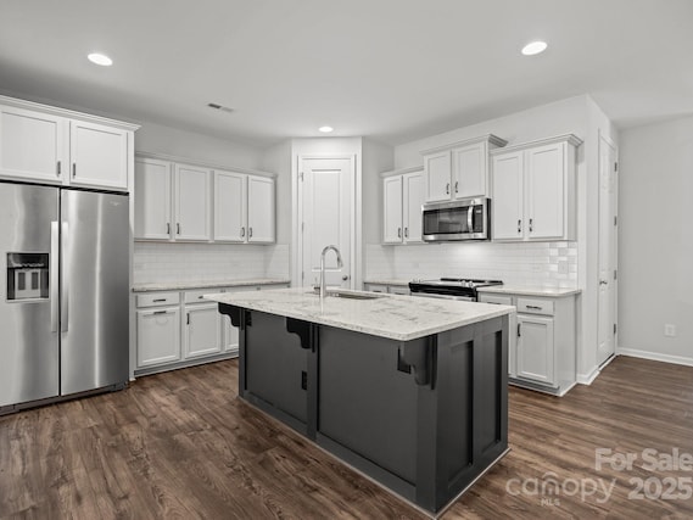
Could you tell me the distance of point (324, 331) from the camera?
2.49 metres

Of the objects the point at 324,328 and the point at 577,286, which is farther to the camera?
the point at 577,286

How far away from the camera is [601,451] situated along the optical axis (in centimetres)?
253

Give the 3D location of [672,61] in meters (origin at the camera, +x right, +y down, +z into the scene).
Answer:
(2.53, -1.54, 3.21)

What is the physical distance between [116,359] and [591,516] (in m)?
3.58

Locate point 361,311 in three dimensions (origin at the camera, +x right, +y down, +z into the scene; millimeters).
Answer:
(79, 286, 2239)

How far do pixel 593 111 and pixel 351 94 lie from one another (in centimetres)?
237

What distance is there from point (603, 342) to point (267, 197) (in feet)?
14.0

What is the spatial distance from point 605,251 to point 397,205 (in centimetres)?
235

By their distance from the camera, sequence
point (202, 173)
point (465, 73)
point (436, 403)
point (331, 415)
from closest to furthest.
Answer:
point (436, 403)
point (331, 415)
point (465, 73)
point (202, 173)

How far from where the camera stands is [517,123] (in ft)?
14.1

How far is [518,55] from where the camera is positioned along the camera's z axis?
10.1 ft

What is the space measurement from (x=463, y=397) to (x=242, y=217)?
3702 mm

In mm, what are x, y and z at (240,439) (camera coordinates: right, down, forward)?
(-704, 1185, 2621)

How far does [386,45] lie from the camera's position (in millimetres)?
2918

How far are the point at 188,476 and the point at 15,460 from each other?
110 cm

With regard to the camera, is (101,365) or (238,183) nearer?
(101,365)

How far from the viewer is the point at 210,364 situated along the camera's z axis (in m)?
4.42

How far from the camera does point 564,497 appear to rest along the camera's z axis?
2.04m

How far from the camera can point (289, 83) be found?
3.55 m

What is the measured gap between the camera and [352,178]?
16.7ft

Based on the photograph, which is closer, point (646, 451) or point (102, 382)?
point (646, 451)

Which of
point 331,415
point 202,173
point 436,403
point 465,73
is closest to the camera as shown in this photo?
point 436,403
